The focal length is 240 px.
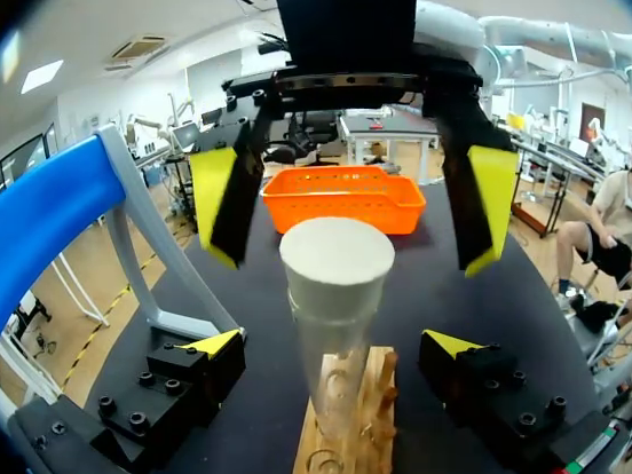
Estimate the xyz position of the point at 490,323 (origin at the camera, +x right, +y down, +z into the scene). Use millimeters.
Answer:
(227, 112, 243)

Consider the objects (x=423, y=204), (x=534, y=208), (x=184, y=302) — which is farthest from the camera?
(x=534, y=208)

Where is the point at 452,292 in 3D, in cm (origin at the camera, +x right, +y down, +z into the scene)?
(19.4, 7.8, 30.0)

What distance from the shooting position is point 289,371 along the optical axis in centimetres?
23.3

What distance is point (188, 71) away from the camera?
4.452 meters

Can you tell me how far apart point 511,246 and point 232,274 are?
20.54 inches

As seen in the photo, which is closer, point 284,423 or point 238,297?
point 284,423

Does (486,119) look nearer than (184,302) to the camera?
Yes

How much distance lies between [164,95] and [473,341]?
638.7cm

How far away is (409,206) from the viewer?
0.384m

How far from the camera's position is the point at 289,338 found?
27.2 cm

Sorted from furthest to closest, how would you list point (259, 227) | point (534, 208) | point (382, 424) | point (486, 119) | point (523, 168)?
1. point (523, 168)
2. point (534, 208)
3. point (259, 227)
4. point (382, 424)
5. point (486, 119)

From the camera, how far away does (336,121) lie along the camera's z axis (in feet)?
10.005

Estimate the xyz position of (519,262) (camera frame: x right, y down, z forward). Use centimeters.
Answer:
(36.7, 4.4, 32.5)

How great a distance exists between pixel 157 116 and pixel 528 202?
269.89 inches

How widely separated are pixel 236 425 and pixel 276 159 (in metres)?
2.245

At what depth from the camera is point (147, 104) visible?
3699mm

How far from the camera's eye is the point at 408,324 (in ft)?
0.881

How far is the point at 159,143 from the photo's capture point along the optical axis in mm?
2930

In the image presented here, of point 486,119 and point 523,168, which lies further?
point 523,168

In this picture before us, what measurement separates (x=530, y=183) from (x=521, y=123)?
3.855ft

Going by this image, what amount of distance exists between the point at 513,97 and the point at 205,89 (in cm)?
724.7

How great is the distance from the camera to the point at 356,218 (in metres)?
0.417
